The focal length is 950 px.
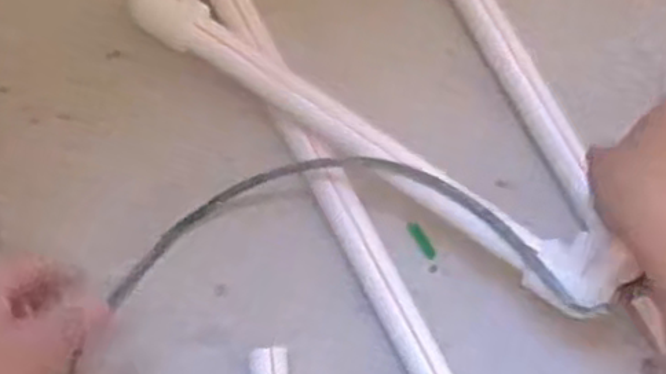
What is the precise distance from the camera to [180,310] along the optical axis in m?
0.62

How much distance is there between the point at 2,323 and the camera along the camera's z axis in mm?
483

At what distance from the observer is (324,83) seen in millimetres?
714

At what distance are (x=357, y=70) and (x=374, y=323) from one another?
0.644ft

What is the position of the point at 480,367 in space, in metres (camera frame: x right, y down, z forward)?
(0.096, 0.117, 0.614)

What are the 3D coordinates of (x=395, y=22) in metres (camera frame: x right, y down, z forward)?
(0.045, -0.119, 0.690)

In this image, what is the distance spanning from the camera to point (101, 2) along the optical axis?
27.12 inches

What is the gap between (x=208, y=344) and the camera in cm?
61.9

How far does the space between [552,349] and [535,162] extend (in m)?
0.13

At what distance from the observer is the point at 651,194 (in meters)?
0.44

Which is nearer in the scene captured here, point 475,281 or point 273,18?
point 475,281

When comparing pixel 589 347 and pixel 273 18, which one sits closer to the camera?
pixel 589 347

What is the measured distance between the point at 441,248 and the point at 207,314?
0.524ft

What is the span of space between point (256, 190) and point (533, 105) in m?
0.19

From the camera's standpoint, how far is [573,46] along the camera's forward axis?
0.66 meters

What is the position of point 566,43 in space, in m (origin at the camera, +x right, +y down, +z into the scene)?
(0.162, -0.100, 0.662)

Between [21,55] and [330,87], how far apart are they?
22.0 cm

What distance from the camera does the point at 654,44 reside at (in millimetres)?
663

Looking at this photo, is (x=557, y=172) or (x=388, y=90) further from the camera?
(x=388, y=90)

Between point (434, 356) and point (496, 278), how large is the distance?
0.07m

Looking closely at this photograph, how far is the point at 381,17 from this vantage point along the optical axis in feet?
2.27
